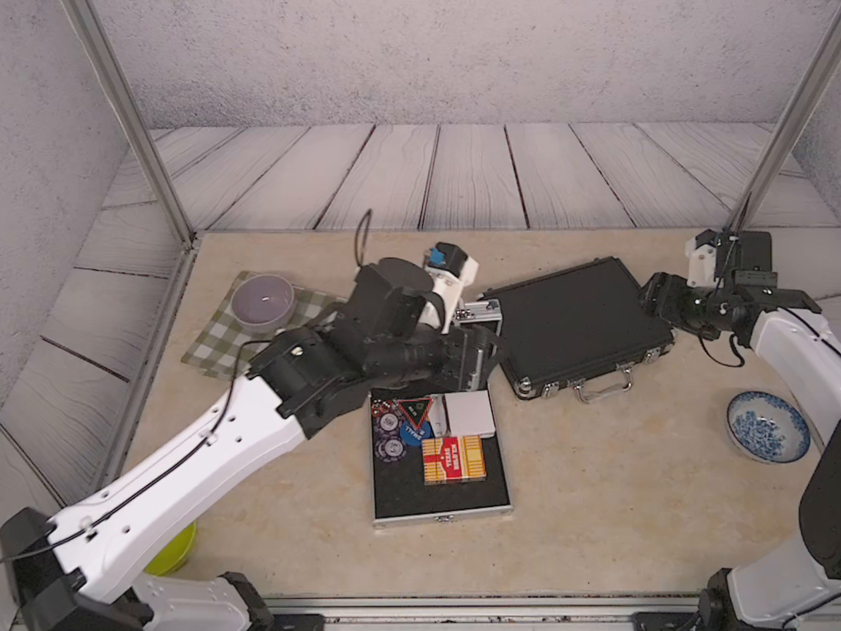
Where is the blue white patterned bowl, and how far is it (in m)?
(756, 426), 0.934 m
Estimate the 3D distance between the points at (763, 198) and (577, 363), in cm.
56.3
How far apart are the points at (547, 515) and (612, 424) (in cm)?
19.0
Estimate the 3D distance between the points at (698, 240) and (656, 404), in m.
0.29
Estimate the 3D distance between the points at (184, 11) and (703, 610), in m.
1.10
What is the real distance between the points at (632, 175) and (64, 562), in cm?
109.4
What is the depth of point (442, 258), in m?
0.60
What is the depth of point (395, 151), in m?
1.13
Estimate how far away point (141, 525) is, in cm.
40.1
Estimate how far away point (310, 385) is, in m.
0.47
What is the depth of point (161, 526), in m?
0.42
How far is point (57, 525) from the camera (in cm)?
40.9
